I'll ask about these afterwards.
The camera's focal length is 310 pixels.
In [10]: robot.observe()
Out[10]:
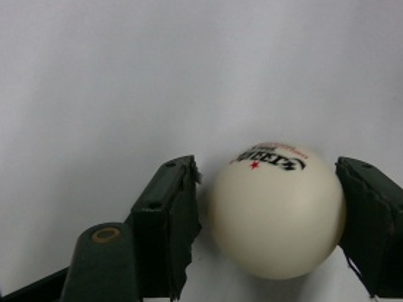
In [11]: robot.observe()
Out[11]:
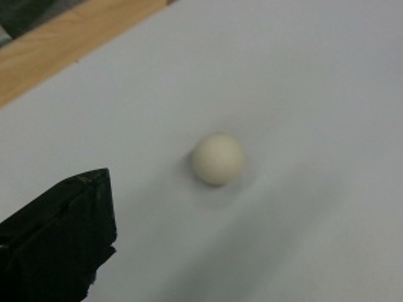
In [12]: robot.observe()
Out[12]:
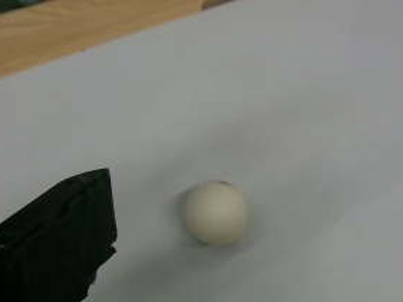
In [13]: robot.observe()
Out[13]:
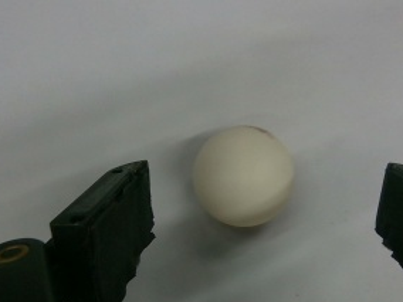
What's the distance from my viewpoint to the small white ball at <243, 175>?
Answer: 10.6 cm.
